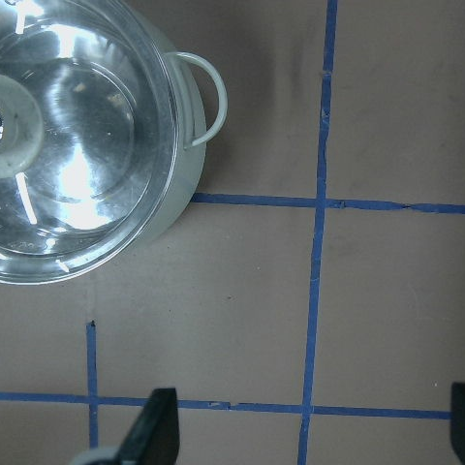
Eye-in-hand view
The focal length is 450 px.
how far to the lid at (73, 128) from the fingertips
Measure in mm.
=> 321
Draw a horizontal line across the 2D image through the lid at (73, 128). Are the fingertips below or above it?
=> below
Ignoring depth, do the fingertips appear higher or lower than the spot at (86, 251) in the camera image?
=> lower
